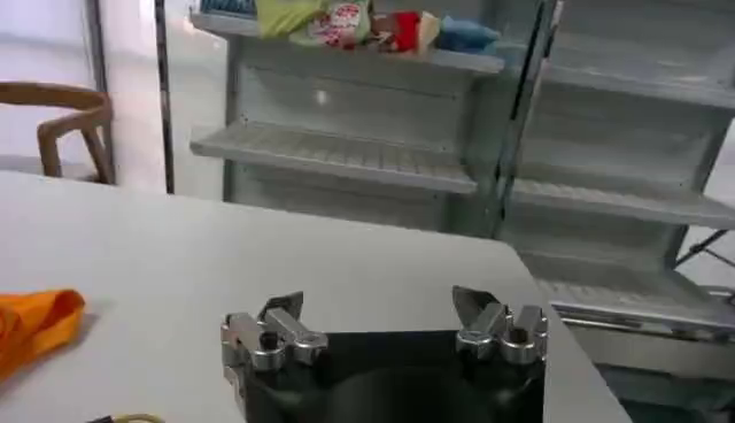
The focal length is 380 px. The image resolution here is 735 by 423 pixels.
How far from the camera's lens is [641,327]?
4.140 feet

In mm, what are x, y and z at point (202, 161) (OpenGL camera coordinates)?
(-585, 197, -1308)

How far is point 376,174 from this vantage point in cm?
117.1

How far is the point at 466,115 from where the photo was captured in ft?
4.694

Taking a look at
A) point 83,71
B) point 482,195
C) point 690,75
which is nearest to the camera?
point 482,195

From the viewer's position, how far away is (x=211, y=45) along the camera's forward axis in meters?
1.266

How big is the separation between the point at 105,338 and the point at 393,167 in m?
0.978

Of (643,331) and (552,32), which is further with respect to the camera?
(643,331)

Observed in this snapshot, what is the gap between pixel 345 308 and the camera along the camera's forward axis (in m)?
0.417

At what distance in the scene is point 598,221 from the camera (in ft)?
5.019

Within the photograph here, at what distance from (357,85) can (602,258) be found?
1229 mm

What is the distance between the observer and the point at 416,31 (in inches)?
39.85

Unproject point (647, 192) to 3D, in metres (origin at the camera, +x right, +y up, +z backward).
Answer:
(0.992, 0.095, -1.359)

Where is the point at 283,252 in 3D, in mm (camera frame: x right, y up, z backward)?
(-119, -45, -511)

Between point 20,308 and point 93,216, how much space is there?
23.5 centimetres

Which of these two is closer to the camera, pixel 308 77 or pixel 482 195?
pixel 482 195

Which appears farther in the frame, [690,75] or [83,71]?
[83,71]

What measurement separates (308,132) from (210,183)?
41.5 cm

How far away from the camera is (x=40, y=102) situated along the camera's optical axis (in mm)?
1527

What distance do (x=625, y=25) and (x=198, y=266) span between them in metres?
1.568

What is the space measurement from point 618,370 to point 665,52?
1135 mm

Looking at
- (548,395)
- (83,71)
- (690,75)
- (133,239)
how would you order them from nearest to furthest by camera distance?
(548,395), (133,239), (690,75), (83,71)

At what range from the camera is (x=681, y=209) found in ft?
4.008
